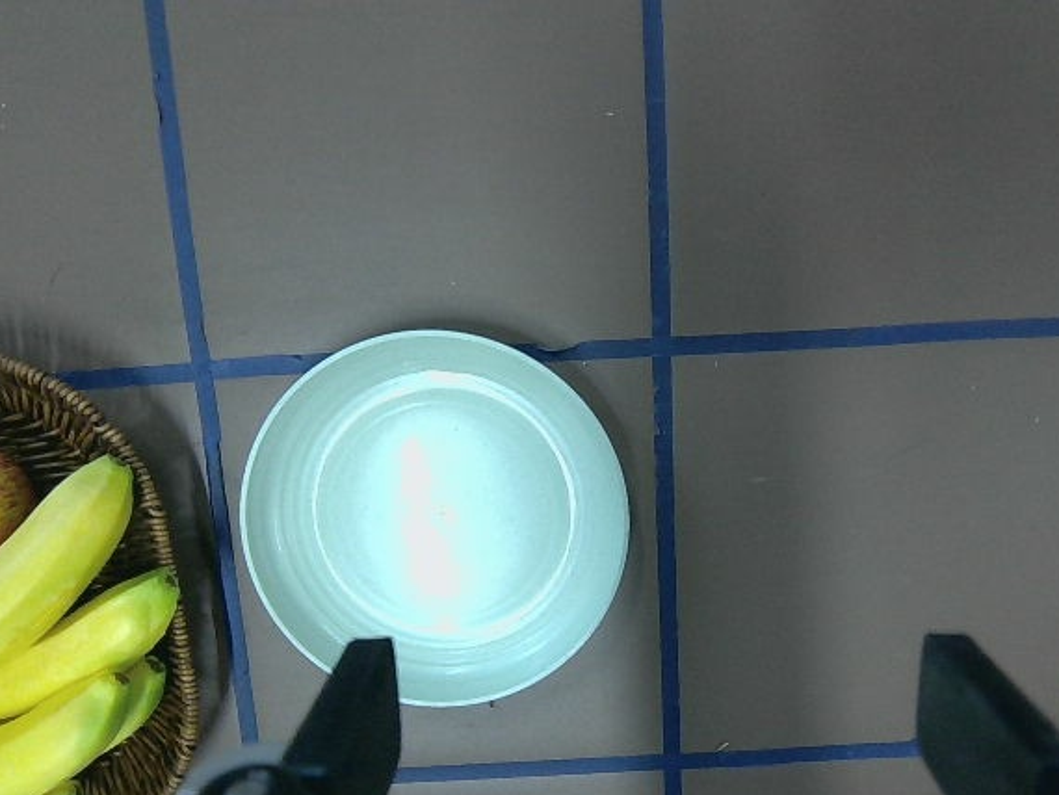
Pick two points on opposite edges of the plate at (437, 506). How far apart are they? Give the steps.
True span ≈ 19.5 cm
Opposite edges: (255, 444), (616, 588)
Span in pixels = √((616 - 255)² + (588 - 444)²) = 389 px
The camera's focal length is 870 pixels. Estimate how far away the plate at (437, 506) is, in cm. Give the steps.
Depth = focal length · true span / span in pixels = 870 · 19.5 / 389 = 43.6 cm
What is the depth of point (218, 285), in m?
0.438
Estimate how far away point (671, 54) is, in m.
0.419
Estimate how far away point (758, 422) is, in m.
0.457
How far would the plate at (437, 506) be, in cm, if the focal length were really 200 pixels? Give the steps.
Depth = focal length · true span / span in pixels = 200 · 19.5 / 389 = 10.0 cm
